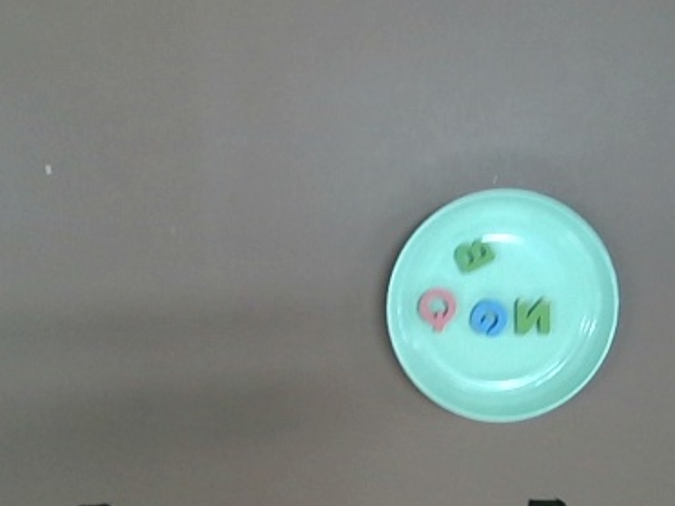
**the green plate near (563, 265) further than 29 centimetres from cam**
yep

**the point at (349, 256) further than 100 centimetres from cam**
nope

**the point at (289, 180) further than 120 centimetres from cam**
nope

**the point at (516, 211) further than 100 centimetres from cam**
nope

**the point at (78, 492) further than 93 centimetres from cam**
nope

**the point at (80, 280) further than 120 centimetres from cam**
nope

